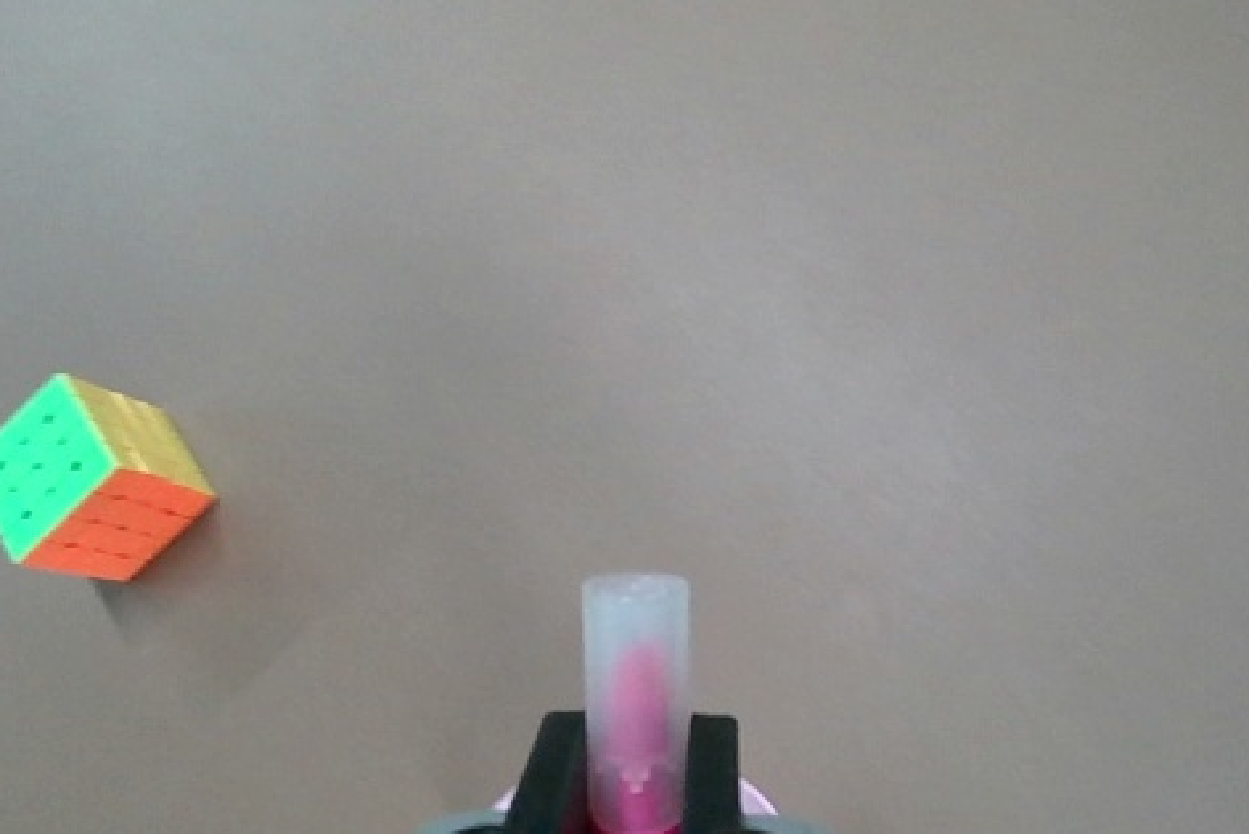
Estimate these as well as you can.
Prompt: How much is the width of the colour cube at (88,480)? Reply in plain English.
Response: For the colour cube at (88,480), the width is 89 mm.

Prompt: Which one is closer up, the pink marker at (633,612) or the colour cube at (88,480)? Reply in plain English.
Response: Comparing the pink marker at (633,612) and the colour cube at (88,480), the smaller distance from the camera belongs to the pink marker.

